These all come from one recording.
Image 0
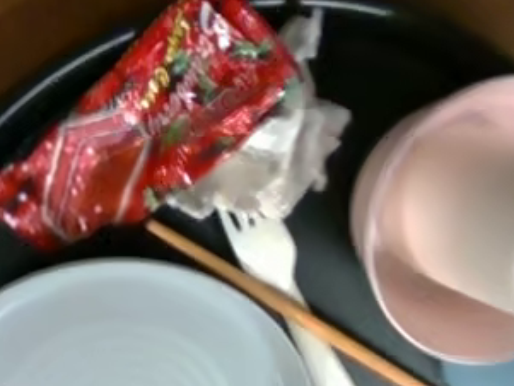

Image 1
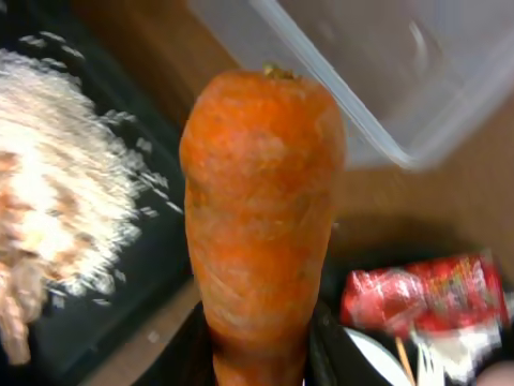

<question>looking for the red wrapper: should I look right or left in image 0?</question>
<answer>Left</answer>
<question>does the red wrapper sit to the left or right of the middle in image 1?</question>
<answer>Right</answer>
